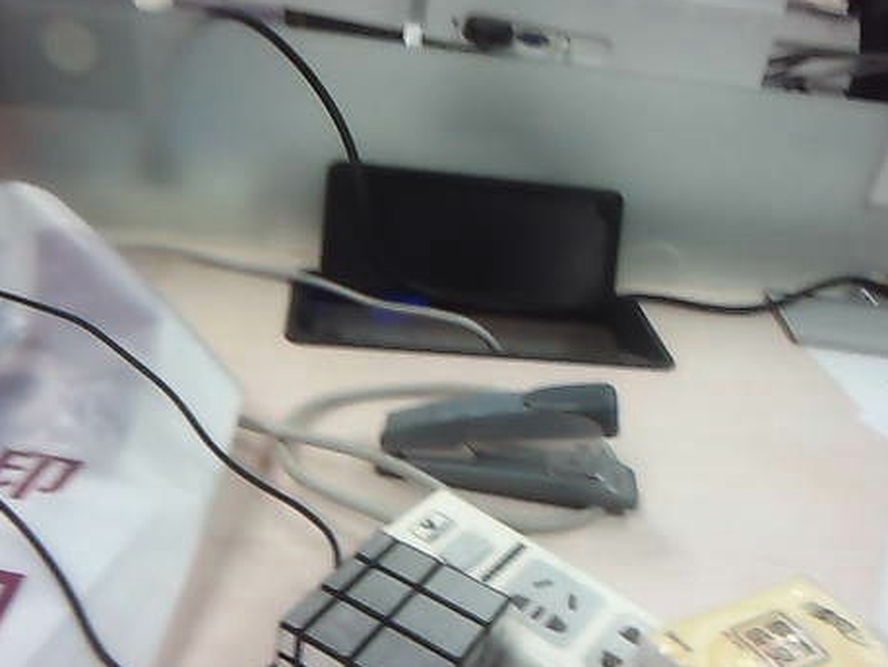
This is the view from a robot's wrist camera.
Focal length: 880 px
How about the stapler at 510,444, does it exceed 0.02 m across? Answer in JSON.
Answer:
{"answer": true}
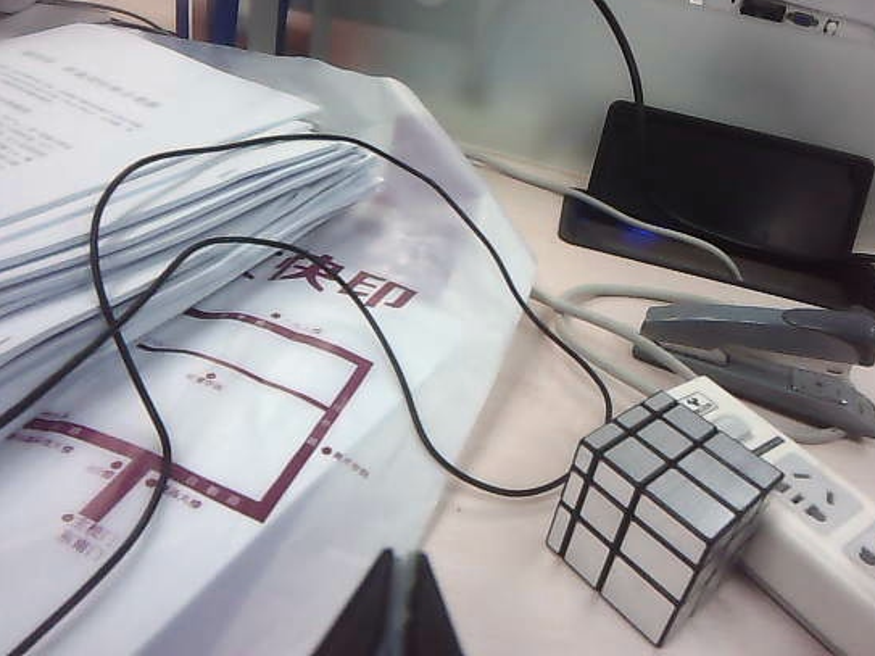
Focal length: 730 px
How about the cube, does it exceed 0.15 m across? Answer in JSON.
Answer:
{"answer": false}
